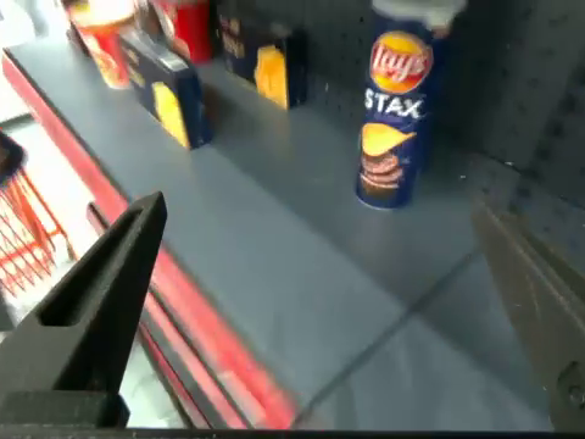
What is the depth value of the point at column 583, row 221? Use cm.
About 38.0 cm
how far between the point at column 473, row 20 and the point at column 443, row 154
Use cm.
About 14.6 cm
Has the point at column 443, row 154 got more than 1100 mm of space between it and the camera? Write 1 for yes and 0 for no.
0
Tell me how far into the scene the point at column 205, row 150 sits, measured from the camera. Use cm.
About 53.0 cm
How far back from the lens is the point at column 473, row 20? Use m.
About 0.362 m
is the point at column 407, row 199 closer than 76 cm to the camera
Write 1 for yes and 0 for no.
1
